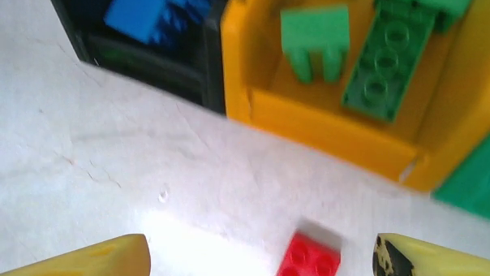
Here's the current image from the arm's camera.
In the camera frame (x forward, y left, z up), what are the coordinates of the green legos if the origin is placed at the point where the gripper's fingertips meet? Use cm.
(9.0, -7.1, 7.7)
